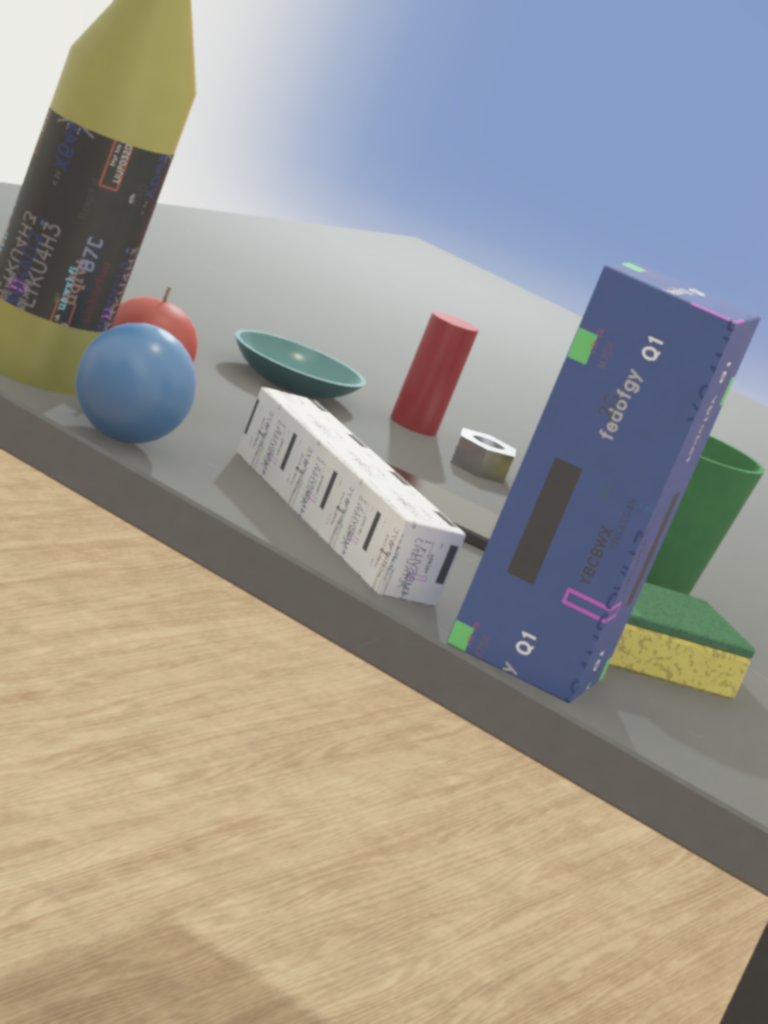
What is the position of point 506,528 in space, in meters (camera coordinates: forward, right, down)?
(1.152, 0.061, 0.008)

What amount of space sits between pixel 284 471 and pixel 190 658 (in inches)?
102.23

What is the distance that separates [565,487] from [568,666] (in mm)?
89

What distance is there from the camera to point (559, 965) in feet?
10.75

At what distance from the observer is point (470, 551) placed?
1359 millimetres

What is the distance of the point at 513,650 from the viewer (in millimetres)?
1158

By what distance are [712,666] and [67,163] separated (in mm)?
454

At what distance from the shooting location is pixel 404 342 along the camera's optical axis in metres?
1.91

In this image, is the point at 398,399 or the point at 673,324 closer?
the point at 673,324

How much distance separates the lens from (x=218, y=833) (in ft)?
10.68

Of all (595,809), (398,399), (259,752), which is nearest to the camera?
(398,399)

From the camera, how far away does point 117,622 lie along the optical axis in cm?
391.0

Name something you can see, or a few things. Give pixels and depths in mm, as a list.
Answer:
- ball [135,383]: 1255 mm
- nut [483,456]: 1544 mm

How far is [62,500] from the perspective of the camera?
14.545ft

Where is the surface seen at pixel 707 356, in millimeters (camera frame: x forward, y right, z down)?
(1108, 155, -74)

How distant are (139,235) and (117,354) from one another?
0.10 m

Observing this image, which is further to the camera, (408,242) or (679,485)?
(408,242)

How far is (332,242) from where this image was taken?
2.27m
